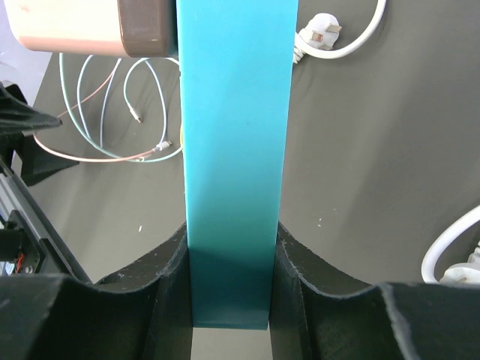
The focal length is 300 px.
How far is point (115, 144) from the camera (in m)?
0.461
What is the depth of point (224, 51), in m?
0.078
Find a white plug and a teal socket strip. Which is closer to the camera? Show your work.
White plug: pixel (320, 34), depth ≈ 26.1 cm
Teal socket strip: pixel (235, 43), depth ≈ 7.7 cm
Comparison: 7.7 < 26.1
Closer: teal socket strip
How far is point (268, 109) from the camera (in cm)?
8.3
